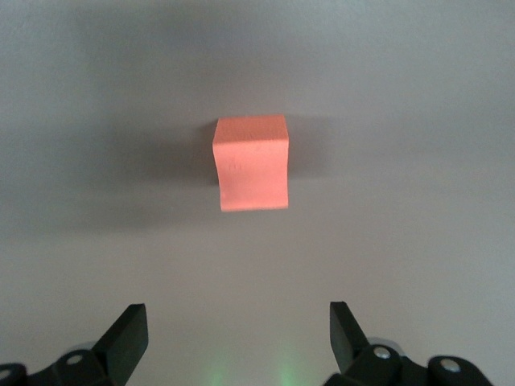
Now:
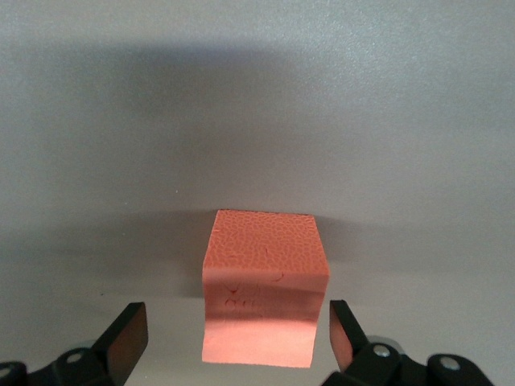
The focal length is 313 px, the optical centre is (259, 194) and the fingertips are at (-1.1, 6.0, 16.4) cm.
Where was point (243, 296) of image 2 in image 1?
[239, 161]
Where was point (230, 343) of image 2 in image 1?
[236, 195]
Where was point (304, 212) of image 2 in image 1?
[278, 112]
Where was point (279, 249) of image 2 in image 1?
[259, 132]
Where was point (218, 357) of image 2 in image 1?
[231, 205]
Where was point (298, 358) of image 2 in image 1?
[279, 199]
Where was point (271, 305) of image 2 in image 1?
[257, 165]
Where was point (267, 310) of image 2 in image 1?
[255, 169]
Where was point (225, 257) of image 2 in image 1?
[225, 139]
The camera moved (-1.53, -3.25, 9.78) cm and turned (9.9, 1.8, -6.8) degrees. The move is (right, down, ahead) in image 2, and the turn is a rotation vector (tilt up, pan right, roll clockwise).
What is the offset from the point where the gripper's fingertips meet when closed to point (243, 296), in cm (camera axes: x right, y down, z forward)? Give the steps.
Match in image 1: (239, 161)
Lens distortion: small
With the camera's turn undone = (239, 161) rotated by (-9.9, -1.8, 6.8) degrees = (230, 212)
Shift in y = 212 - 296 = -84 px
Pixels from centre = 212 - 194 = 18 px
Depth = (focal length × move down - pixels from centre × move ahead) / shift = (313 × (-3.25) - 18 × 9.78) / (-84) = (-1017.25 - 176.04) / (-84) = -1193.29 / (-84) = 14.2 cm
Right of the camera = (x - centre x) × depth / focal length = (243 - 259) × 14.2 / 313 = -0.7 cm
Down from the camera = (y - centre y) × depth / focal length = (296 - 194) × 14.2 / 313 = 4.6 cm
From the fingertips = (right, down, depth) - fingertips = (-0.7, 4.6, 14.2) - (-1.1, 6.0, 16.4) = (0.4, -1.4, -2.2) cm
Between the fingers? maybe
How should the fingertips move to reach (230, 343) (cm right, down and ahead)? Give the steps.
Match in image 1: (236, 195)
Lens distortion: small
With the camera's turn undone = (236, 195) rotated by (-9.9, -1.8, 6.8) degrees = (222, 246)
Shift in y = 246 - 343 = -97 px
Pixels from centre = 246 - 194 = 52 px
Depth = (focal length × move down - pixels from centre × move ahead) / shift = (313 × (-3.25) - 52 × 9.78) / (-97) = (-1017.25 - 508.56) / (-97) = -1525.81 / (-97) = 15.7 cm
Right of the camera = (x - centre x) × depth / focal length = (230 - 259) × 15.7 / 313 = -1.5 cm
Down from the camera = (y - centre y) × depth / focal length = (343 - 194) × 15.7 / 313 = 7.5 cm
From the fingertips = (right, down, depth) - fingertips = (-1.5, 7.5, 15.7) - (-1.1, 6.0, 16.4) = (-0.4, 1.5, -0.7) cm
Between the fingers? maybe
